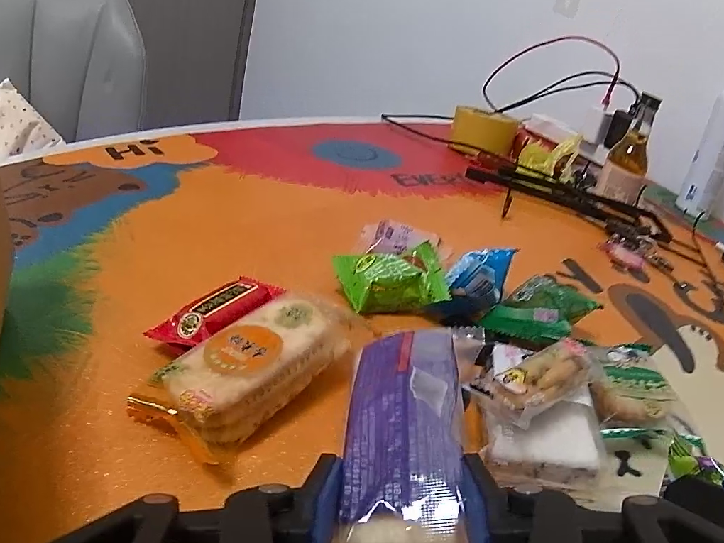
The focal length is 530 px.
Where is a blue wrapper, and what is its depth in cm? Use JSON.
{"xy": [475, 280], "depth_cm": 28.4}
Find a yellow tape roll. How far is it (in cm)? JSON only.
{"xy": [491, 133], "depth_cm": 58.1}
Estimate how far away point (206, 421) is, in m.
0.18
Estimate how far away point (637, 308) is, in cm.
37.3
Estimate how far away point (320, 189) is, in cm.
41.7
